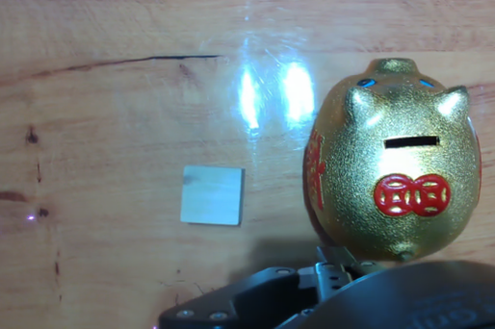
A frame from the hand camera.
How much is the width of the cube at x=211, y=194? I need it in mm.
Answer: 52
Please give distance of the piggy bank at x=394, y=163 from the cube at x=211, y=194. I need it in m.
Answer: 0.156
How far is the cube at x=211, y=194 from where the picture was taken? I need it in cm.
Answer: 37.5
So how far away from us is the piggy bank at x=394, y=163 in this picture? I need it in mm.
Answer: 298
